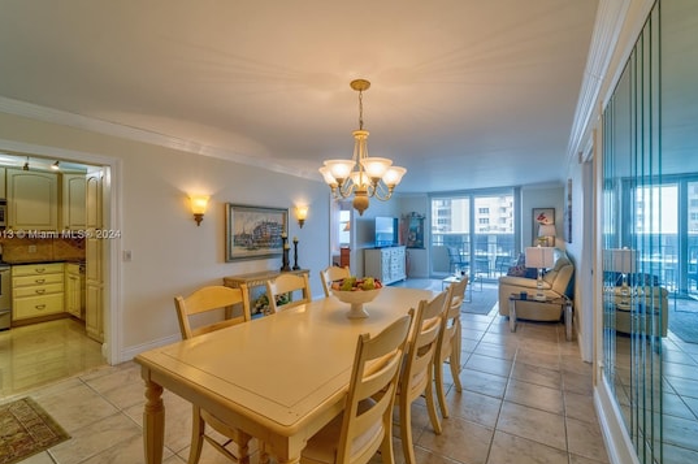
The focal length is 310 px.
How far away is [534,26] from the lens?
156 centimetres

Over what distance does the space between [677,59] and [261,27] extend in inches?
69.9

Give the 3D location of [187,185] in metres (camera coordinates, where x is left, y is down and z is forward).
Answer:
(1.90, -0.56, 3.83)

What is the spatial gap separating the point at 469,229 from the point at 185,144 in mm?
6753

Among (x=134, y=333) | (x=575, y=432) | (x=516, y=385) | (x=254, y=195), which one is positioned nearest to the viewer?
(x=575, y=432)

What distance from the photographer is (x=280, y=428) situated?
0.97 metres

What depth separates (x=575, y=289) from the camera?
3.93 m

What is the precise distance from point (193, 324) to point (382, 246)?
478cm

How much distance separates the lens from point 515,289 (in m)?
4.37

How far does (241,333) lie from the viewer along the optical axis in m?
1.82

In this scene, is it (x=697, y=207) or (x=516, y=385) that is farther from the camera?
(x=516, y=385)

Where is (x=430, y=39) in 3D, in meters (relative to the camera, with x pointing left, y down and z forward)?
(-0.46, -1.07, 1.69)

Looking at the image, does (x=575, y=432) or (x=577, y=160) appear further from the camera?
(x=577, y=160)

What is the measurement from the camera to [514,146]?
3798mm

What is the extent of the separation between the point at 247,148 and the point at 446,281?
398cm

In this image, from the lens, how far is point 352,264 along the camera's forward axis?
696 centimetres

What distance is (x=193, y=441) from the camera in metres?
1.78

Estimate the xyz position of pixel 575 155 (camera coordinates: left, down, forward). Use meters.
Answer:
(-2.85, -0.96, 3.66)

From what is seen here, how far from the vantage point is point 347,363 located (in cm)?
139

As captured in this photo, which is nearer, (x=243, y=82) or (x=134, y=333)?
(x=243, y=82)

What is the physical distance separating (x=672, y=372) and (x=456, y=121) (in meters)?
2.51

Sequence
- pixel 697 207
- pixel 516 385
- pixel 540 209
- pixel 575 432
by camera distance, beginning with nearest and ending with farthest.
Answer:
1. pixel 697 207
2. pixel 575 432
3. pixel 516 385
4. pixel 540 209

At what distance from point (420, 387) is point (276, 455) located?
3.60 feet
